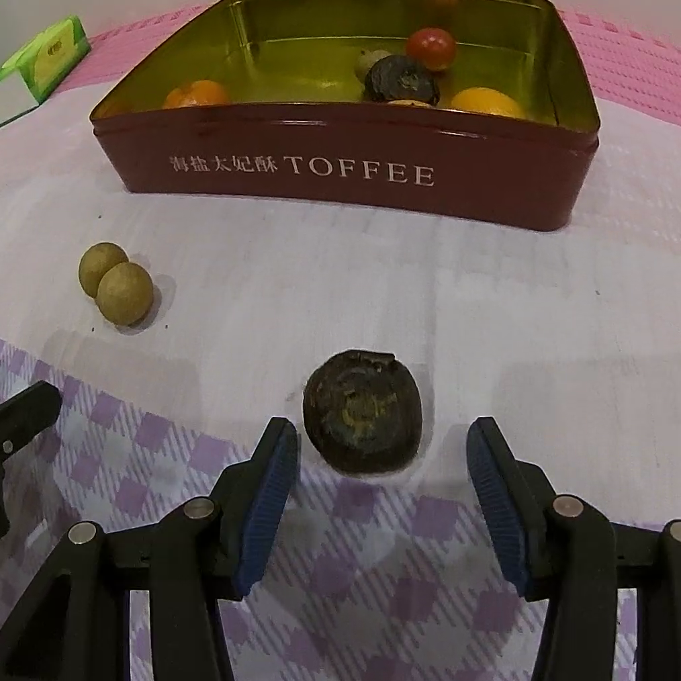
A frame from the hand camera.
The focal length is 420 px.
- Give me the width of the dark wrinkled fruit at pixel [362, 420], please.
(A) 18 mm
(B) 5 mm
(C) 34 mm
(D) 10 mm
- C
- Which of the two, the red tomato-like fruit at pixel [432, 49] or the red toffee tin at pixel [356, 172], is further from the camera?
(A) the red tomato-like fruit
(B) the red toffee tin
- A
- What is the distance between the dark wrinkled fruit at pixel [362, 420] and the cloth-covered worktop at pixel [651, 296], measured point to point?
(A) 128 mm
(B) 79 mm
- A
